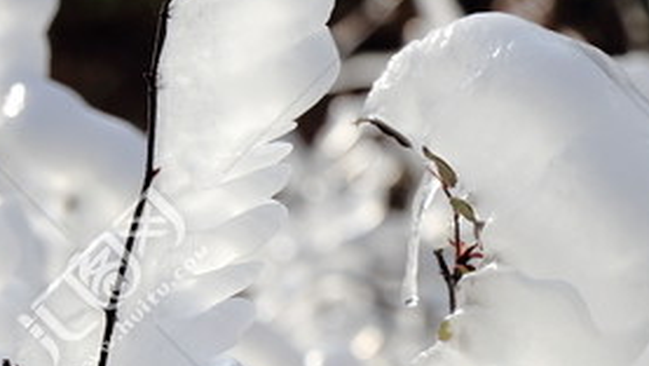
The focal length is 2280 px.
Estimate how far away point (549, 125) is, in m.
0.605
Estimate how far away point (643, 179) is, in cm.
60.8
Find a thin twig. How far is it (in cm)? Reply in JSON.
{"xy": [130, 235], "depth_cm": 64.7}
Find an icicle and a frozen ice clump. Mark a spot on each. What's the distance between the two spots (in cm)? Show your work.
Icicle: at (413, 249), depth ≈ 64.7 cm
Frozen ice clump: at (193, 256), depth ≈ 62.9 cm
Gap across the image ≈ 6.3 cm
Depth gap = 64.7 - 62.9 = 1.8 cm
Total distance = sqrt(gap across the image^2 + depth gap^2) = sqrt(6.3^2 + 1.8^2) = 6.6 cm
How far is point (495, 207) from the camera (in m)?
0.618
